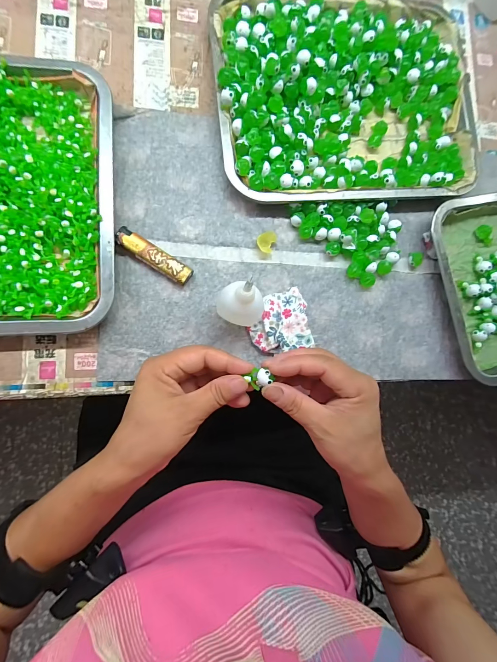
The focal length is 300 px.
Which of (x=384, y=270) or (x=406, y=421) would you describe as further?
(x=406, y=421)

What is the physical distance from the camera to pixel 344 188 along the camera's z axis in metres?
0.321

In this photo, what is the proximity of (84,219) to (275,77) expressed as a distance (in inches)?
9.52

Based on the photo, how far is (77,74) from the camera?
28.7cm

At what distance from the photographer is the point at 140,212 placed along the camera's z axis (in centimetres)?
30.9

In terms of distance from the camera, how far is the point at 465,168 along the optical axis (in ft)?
1.131

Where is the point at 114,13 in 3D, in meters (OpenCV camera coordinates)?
(-0.142, -0.339, 0.317)

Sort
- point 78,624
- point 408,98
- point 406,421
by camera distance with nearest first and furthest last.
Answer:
point 78,624, point 408,98, point 406,421

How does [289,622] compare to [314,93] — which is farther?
[314,93]

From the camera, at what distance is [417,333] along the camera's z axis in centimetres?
34.2

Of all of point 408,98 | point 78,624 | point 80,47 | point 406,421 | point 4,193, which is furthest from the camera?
point 406,421

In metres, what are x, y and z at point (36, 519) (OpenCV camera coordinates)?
(-0.163, 0.145, 0.243)

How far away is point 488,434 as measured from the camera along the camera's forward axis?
1018 mm

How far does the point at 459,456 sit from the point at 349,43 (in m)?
1.175

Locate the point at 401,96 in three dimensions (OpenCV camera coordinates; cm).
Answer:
(17.8, -27.4, 34.2)

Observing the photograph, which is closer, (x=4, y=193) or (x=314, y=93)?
(x=4, y=193)

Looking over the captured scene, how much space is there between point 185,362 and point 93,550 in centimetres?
19.6

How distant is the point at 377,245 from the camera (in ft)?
1.081

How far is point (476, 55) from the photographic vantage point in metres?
0.372

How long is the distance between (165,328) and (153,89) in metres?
0.256

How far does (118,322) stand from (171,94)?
0.822ft

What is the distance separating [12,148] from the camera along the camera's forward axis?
27.8 centimetres

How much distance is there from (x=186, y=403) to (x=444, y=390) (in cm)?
106.3
